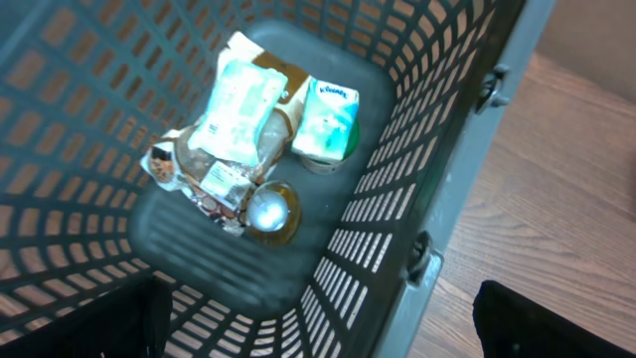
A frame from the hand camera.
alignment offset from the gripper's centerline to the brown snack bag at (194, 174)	left: 0.144 metres, then down: 0.087 metres
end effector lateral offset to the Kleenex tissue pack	right: 0.009 metres
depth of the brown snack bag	0.373 metres
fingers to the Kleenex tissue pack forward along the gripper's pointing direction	0.236 metres
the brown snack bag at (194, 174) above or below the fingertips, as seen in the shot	above
